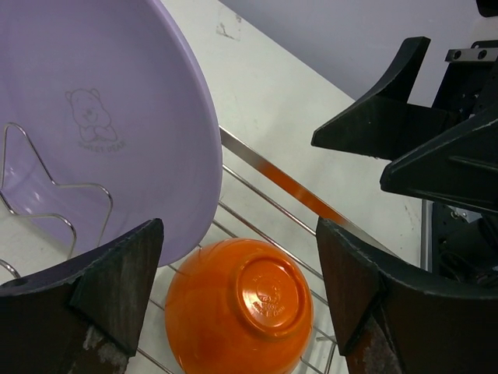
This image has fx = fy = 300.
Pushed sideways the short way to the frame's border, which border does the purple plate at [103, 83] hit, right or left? left
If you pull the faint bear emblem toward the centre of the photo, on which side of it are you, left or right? right
